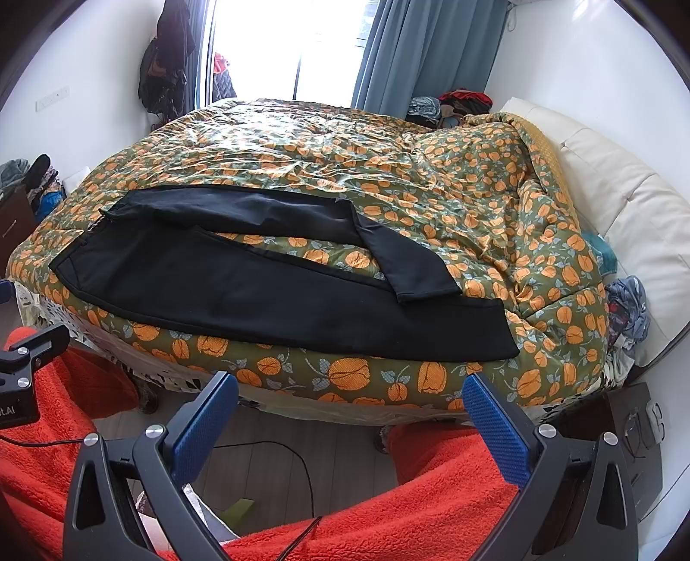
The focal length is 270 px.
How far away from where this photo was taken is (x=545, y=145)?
0.716 meters

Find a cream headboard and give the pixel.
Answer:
[617,203]

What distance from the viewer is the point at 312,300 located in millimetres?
384

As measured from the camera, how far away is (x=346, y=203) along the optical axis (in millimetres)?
556

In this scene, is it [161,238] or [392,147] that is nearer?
[161,238]

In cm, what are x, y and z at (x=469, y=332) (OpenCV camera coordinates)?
(19.0, 5.5, 39.0)

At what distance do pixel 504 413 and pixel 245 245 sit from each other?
0.440 metres

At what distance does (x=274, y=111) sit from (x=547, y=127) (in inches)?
55.52

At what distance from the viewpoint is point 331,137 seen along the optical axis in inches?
37.45

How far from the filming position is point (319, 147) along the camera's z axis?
33.82 inches

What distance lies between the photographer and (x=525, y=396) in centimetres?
35.2

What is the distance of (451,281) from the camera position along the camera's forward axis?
17.61 inches

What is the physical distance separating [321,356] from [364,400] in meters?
0.085

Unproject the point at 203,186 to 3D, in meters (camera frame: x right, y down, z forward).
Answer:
(-0.361, -0.275, 0.548)

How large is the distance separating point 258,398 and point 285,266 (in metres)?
0.240

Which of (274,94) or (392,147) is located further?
(274,94)

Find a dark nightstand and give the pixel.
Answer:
(625, 436)

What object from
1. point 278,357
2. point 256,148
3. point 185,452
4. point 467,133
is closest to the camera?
point 185,452

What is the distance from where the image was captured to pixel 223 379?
0.101 m
